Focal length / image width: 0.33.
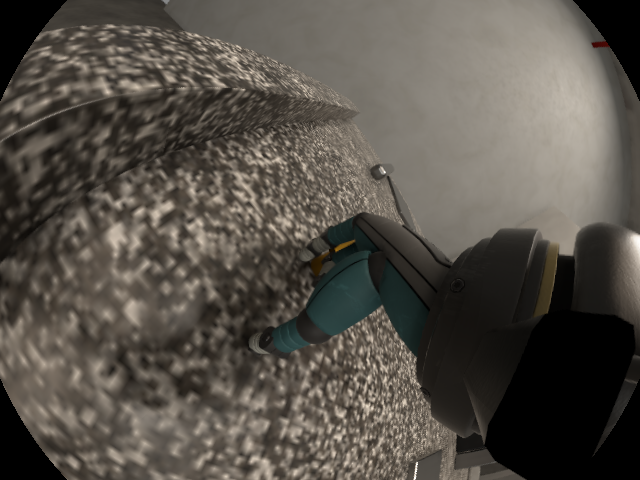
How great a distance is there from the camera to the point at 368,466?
0.400 ft

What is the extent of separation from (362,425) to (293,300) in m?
0.152

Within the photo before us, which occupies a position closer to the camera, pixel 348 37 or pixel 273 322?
pixel 273 322

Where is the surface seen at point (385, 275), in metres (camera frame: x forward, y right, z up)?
(0.071, 0.023, -0.012)

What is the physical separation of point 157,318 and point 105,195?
75 mm

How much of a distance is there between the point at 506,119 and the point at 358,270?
2595mm

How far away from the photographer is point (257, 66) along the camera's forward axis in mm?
157

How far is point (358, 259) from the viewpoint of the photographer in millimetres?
80

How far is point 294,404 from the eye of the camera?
0.114m

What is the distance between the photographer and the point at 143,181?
0.311 feet

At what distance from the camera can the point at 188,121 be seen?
102 millimetres

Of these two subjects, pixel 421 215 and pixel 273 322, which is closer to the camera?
pixel 273 322

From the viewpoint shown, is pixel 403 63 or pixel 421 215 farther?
pixel 421 215

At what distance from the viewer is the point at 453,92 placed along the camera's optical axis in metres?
1.380

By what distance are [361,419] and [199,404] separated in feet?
0.530

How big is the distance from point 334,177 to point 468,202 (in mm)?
2301

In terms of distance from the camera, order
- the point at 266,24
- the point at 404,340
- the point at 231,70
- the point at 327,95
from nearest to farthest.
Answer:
the point at 404,340 → the point at 231,70 → the point at 327,95 → the point at 266,24

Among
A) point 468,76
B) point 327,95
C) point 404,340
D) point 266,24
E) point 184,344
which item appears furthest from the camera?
point 266,24

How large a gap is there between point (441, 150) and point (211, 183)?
224.4cm

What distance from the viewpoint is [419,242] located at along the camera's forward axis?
0.074 metres

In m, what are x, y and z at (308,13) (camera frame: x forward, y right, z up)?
(1.231, -0.117, 2.298)

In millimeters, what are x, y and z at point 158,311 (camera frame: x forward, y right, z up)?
(80, -82, -36)

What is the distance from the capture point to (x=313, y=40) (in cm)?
142.3
